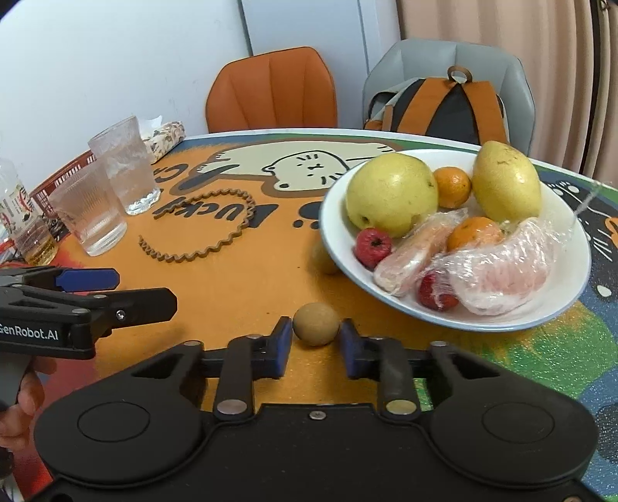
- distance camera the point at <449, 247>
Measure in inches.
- 6.5 inches
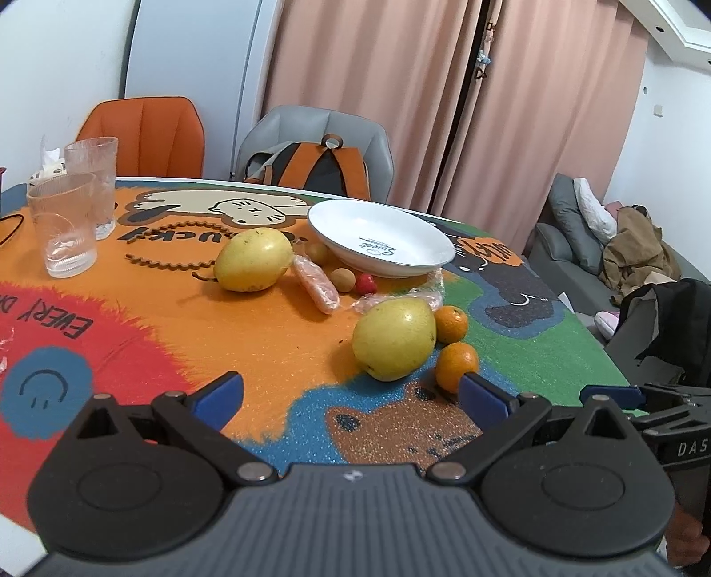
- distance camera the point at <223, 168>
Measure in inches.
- 43.4 inches
